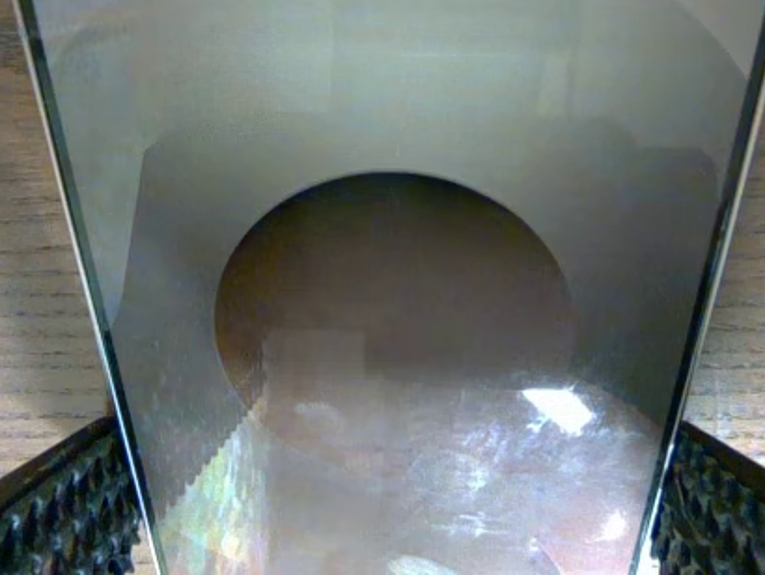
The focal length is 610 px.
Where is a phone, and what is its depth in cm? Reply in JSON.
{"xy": [403, 107], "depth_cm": 6.4}
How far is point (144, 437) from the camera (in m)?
0.084
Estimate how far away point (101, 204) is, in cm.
6.9
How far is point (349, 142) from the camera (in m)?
0.066
